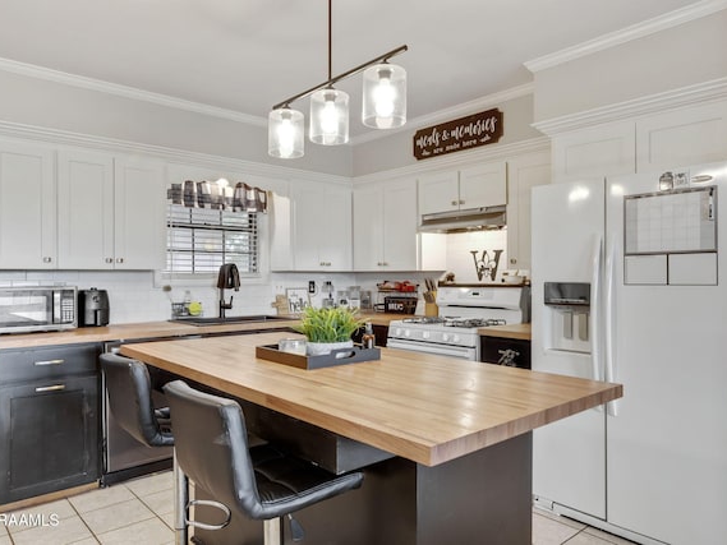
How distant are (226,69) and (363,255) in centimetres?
214

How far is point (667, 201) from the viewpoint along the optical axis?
8.08ft

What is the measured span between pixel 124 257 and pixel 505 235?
288cm

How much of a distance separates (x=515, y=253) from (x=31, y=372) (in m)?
3.23

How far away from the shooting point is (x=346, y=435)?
1262mm

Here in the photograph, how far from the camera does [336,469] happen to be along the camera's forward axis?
1396 mm

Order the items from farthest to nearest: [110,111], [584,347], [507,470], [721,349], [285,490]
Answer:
[110,111] > [584,347] > [721,349] > [507,470] > [285,490]

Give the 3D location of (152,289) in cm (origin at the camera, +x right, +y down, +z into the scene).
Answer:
(-165, 13, 406)

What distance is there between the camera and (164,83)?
3682 millimetres

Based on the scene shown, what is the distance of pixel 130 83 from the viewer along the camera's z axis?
12.1 ft

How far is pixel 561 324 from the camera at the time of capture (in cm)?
291

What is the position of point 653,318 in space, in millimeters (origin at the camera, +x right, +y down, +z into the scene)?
(1380, 219, 2520)

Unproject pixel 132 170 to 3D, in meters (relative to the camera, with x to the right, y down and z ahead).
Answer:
(-1.66, -0.73, 3.73)

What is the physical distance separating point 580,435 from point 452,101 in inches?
103

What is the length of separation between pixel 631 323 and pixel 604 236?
0.45 meters

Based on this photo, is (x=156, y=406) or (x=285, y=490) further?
(x=156, y=406)

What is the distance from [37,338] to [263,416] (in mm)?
1964

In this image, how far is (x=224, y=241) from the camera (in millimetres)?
4545

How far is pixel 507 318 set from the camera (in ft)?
12.5

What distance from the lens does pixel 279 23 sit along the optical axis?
284 centimetres

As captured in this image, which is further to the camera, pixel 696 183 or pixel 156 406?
pixel 156 406

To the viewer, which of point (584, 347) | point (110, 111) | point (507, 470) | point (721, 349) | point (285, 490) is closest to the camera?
point (285, 490)
